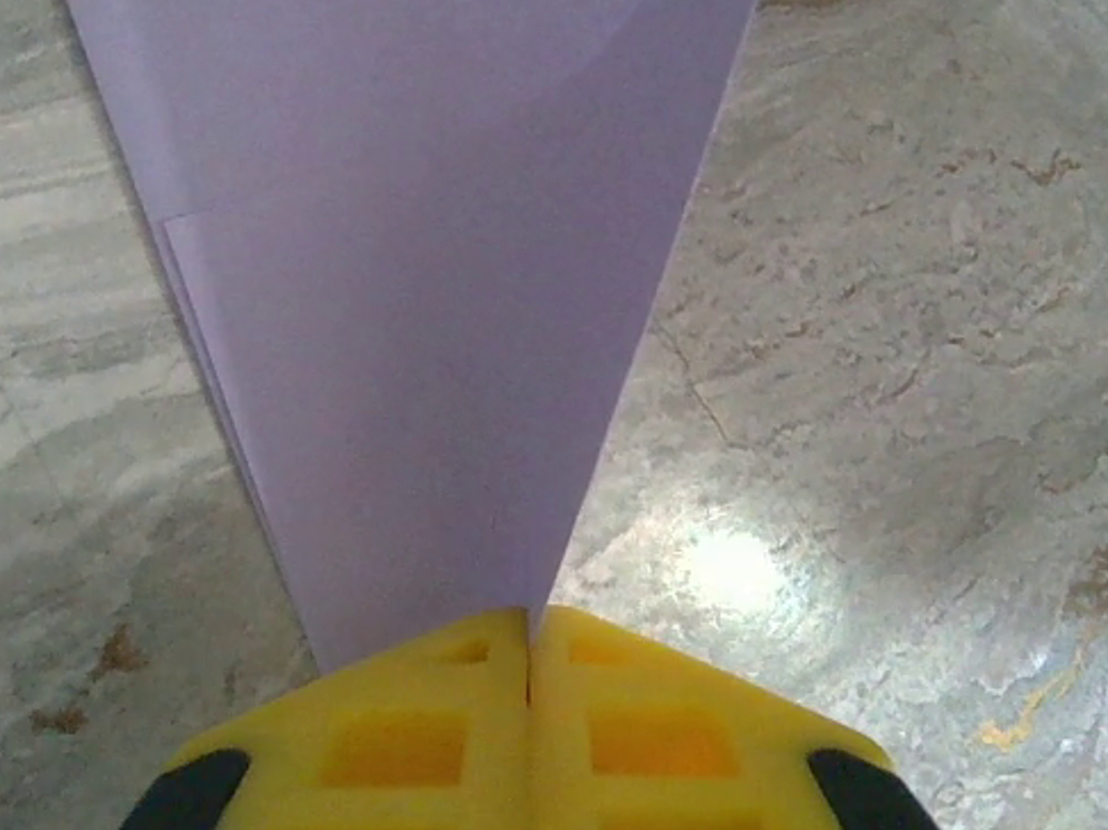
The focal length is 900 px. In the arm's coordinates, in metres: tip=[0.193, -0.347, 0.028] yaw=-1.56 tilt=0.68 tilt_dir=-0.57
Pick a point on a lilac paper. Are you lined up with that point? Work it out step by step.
Lilac paper: pixel (411, 28)
Where the gripper would land if lowered vertically: (482, 637)
Error right in the picture ~ -0.010 m
Error up in the picture ~ 0.070 m
Picture right, in the arm's axes = (cos(yaw), sin(yaw)) = (cos(-1.56), sin(-1.56)) = (0.011, -1.000)
Picture up, in the arm's axes = (-sin(yaw), cos(yaw)) = (1.000, 0.011)
Move = error right * picture right + error up * picture up = -0.010 * (0.011, -1.000) + 0.070 * (1.000, 0.011) = (0.070, 0.011) m
New position = tip + move = (0.193, -0.347) + (0.070, 0.011) = (0.263, -0.336) m
Distance to move = sqrt(0.070**2 + 0.011**2) = 0.071 m
Lined up (within 0.02 m)? 0.071 >= 0.02, so no
